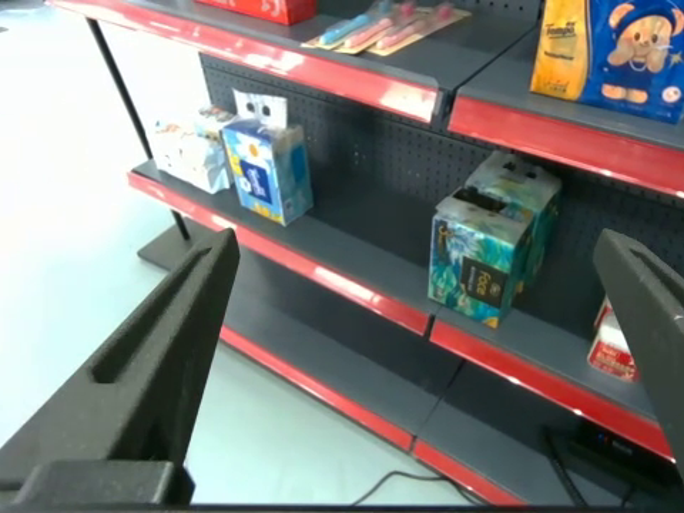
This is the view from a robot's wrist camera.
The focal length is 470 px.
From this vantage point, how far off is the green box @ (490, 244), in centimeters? 65.4 cm or so.
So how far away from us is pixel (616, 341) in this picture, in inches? Depth: 25.2 in.
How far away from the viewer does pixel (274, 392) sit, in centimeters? Close to 120.6 cm.
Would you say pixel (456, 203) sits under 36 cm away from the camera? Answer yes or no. No.
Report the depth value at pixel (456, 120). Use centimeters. About 52.7 cm.
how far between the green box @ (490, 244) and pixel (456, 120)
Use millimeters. Approximately 205 mm.
